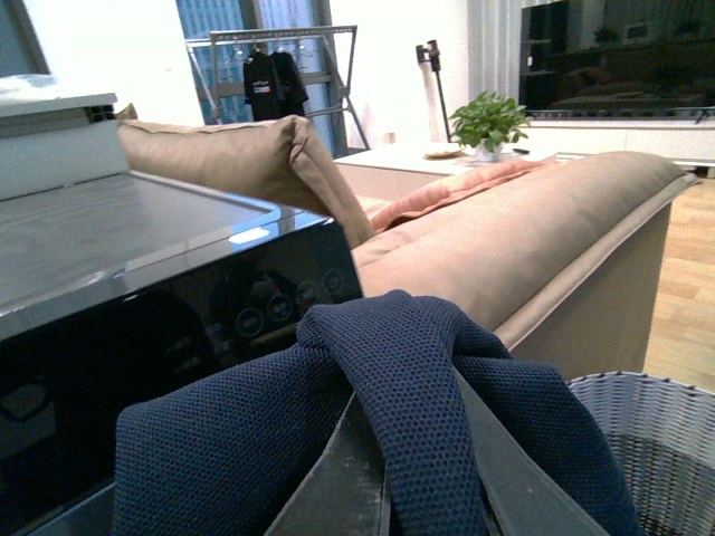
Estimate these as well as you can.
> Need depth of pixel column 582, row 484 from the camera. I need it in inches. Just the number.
3.8
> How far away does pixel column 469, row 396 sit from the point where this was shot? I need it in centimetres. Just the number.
8.0
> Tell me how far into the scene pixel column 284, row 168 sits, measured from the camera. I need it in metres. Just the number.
0.701
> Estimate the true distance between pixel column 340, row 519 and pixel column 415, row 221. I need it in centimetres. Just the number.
73.6
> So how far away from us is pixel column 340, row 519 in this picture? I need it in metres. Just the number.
0.055
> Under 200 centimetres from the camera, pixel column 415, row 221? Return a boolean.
True
